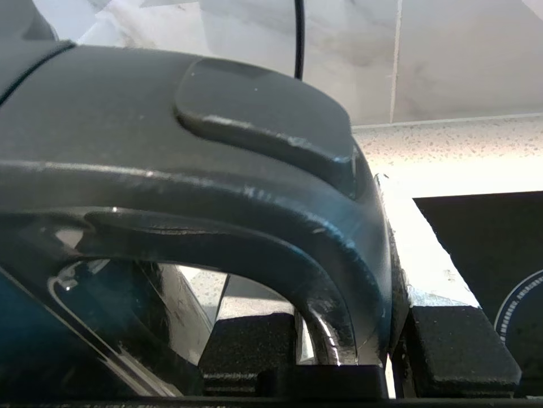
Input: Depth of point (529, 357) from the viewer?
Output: 0.255 m or so.
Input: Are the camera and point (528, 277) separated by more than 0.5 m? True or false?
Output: False.
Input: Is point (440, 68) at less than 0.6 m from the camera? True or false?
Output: True.
